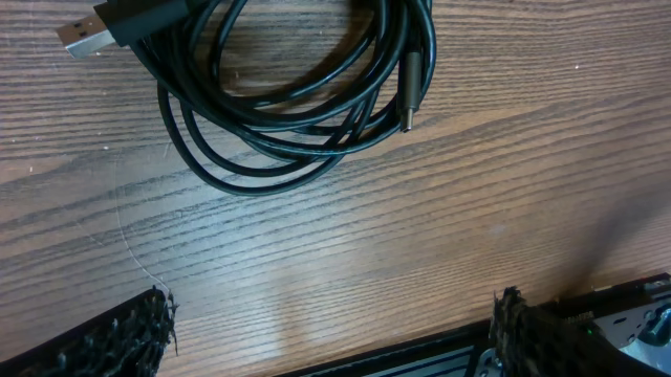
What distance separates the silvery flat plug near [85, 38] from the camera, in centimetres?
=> 10.0 cm
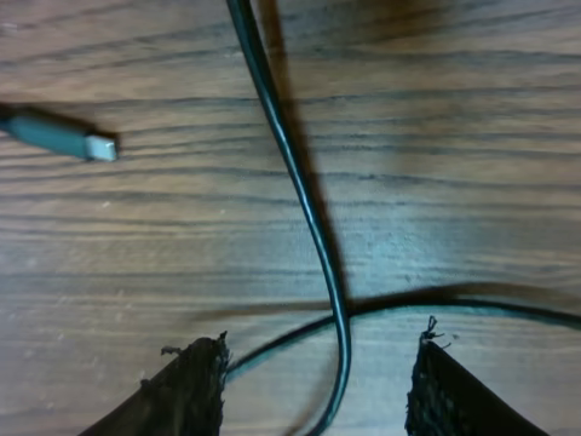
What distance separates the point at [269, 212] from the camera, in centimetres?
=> 13.1 cm
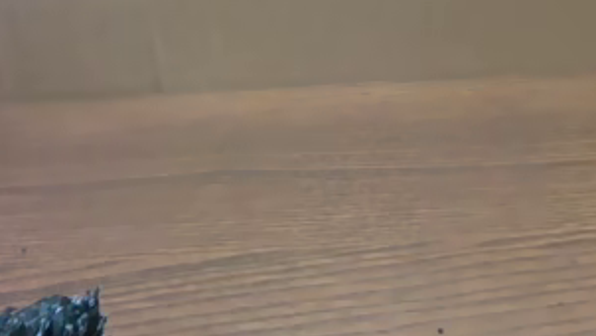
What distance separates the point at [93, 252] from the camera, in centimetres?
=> 43.9 cm
